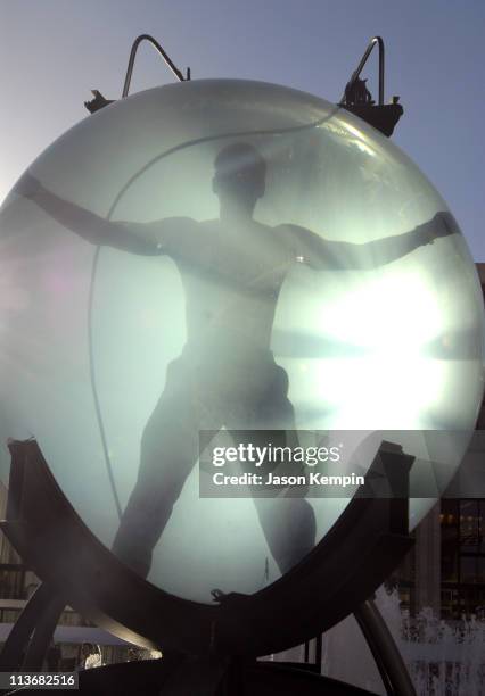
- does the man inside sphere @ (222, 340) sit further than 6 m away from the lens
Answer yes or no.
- no
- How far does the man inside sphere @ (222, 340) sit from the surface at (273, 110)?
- about 1.0 m
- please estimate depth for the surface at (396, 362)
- about 4.3 m
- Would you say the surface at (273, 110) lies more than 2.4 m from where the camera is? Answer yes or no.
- yes
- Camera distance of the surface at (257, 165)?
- about 4.5 m
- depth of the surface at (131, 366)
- about 4.3 m
